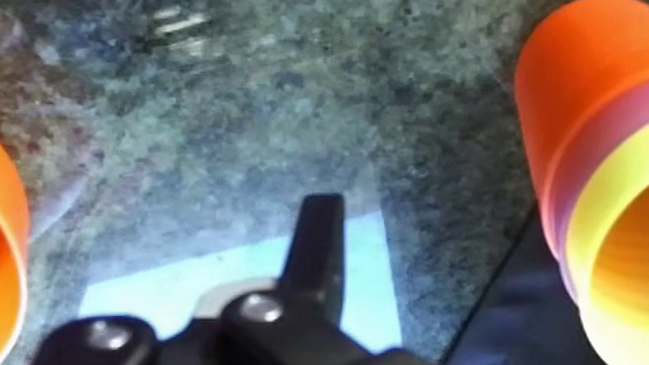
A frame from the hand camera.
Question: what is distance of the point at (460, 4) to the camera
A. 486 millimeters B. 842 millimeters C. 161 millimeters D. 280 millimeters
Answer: D. 280 millimeters

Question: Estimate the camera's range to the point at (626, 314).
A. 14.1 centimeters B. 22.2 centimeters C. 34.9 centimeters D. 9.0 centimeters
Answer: B. 22.2 centimeters

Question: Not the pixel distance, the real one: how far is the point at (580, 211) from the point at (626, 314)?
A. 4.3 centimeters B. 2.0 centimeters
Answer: A. 4.3 centimeters

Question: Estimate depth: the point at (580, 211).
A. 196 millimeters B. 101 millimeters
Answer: A. 196 millimeters

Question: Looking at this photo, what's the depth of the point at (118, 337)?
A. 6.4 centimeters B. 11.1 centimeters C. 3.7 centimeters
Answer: B. 11.1 centimeters

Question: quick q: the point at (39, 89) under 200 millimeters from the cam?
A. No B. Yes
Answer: A. No

